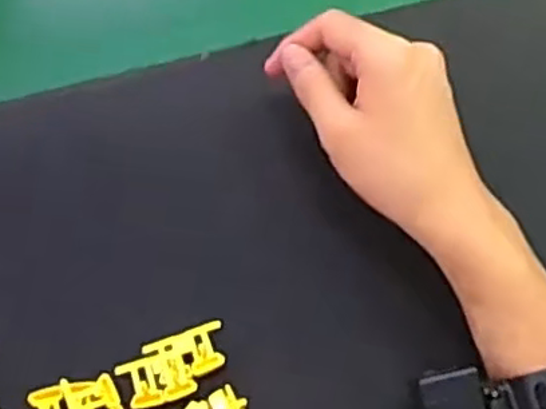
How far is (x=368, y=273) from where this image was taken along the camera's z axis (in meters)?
0.46

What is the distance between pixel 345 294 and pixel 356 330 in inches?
0.84

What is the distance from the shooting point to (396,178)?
42.0 cm

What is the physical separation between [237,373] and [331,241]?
9.1 cm

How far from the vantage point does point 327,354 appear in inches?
17.76

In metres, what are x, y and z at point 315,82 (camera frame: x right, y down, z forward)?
(0.023, -0.067, 0.452)

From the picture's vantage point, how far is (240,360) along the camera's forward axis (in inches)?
17.43

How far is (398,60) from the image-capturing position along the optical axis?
0.43 meters

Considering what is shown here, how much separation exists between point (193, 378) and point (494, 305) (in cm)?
16.4

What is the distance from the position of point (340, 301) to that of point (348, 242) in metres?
0.03

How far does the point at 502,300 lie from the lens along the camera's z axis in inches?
16.02

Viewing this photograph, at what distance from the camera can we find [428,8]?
0.54 meters

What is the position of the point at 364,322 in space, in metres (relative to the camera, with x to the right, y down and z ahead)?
(0.052, 0.067, 0.456)

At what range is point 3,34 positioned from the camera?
0.84 m

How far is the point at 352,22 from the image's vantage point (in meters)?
0.45

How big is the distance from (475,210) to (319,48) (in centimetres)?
12.7

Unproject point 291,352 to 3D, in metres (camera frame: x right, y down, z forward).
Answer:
(0.010, 0.083, 0.449)

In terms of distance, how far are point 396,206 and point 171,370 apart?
150mm
